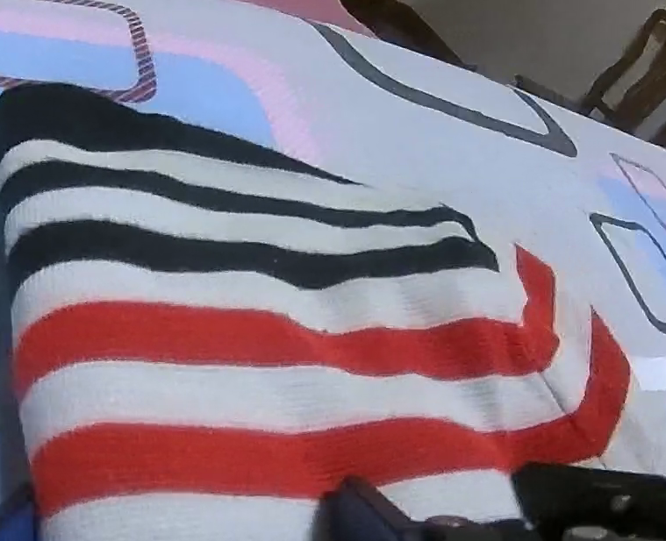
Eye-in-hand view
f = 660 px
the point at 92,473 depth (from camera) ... 12.7 cm.
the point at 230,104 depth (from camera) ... 32.3 cm.
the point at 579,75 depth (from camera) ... 243.3 cm.
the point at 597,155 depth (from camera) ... 58.8 cm.
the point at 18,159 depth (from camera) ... 19.5 cm.
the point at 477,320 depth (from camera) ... 23.3 cm.
